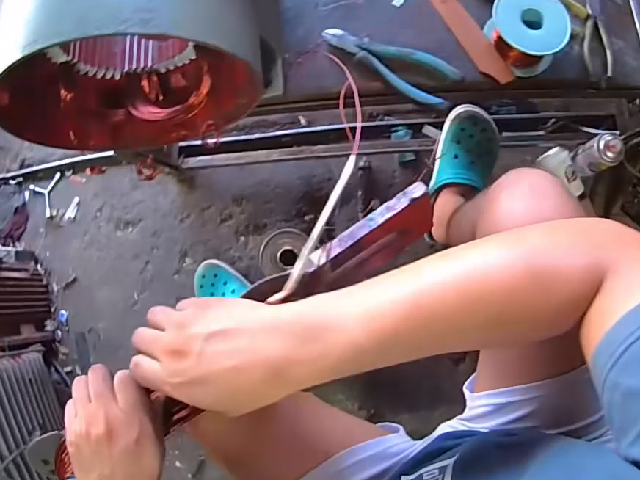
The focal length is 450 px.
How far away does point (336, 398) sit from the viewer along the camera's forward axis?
898 mm

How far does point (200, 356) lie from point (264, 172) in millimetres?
680

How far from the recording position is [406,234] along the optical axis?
1.308 ft

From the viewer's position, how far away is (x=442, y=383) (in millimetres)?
847

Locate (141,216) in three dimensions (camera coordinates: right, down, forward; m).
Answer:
(-0.415, -0.045, 0.986)

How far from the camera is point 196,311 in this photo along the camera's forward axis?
0.326 metres

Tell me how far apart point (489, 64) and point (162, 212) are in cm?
75.1

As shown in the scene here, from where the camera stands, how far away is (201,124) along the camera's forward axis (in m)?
0.518

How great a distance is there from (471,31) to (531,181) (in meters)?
0.263

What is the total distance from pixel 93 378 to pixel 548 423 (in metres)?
0.424

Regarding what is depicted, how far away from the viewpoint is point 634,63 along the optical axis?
0.490 metres

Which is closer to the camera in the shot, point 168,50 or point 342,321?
point 342,321

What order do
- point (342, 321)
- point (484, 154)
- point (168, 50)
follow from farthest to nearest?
1. point (484, 154)
2. point (168, 50)
3. point (342, 321)

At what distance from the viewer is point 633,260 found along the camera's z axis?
24.8 cm

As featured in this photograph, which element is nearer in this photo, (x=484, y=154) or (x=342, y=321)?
(x=342, y=321)

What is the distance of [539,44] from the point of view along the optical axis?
455mm

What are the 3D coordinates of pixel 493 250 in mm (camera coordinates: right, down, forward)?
(112, 8, 278)

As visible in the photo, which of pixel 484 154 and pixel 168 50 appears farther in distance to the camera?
pixel 484 154

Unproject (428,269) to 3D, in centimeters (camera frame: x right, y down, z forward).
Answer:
(6.9, 2.0, 28.4)

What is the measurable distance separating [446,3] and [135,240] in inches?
31.94

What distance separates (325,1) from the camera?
555 mm

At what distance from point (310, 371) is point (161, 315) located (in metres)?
0.129

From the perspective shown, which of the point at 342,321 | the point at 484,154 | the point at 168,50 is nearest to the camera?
the point at 342,321
